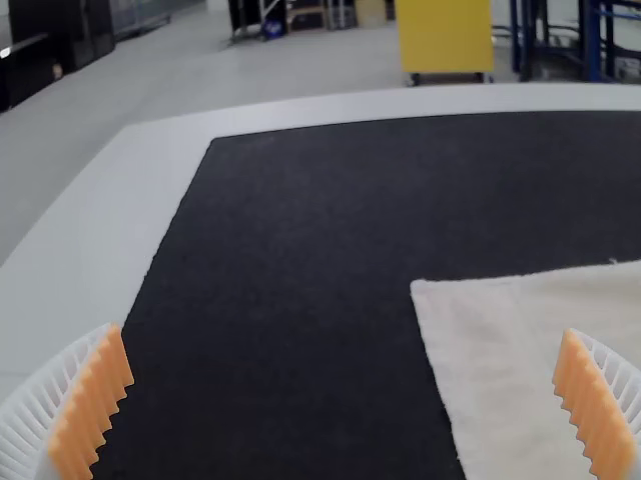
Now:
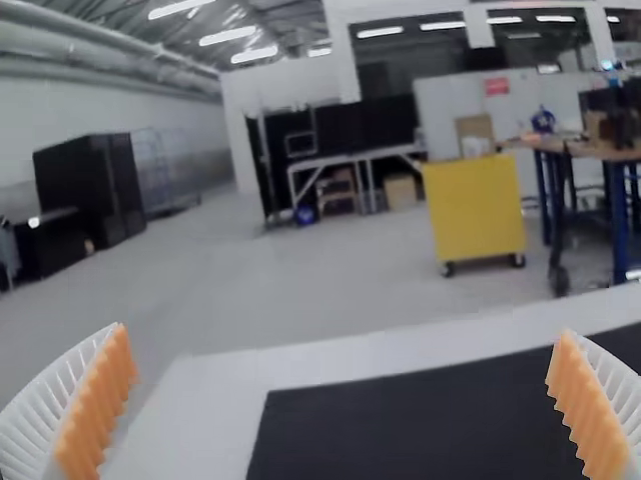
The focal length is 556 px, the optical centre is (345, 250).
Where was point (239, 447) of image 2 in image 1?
[173, 187]
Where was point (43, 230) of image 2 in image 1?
[13, 60]
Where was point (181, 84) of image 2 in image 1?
out of view
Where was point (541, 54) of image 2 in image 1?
out of view
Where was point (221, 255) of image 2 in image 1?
[187, 67]
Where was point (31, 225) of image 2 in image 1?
[2, 55]
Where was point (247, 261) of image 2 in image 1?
[212, 71]
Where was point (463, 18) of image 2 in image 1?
out of view
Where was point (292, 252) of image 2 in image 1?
[258, 62]
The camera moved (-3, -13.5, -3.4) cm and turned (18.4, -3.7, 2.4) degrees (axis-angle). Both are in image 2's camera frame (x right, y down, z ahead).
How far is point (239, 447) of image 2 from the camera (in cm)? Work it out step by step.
In image 1: (173, 187)
Lens distortion: too large to triangulate
Estimated depth: about 75.5 cm
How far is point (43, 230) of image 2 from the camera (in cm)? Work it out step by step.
In image 1: (13, 60)
Lens distortion: too large to triangulate
Estimated depth: about 577.4 cm
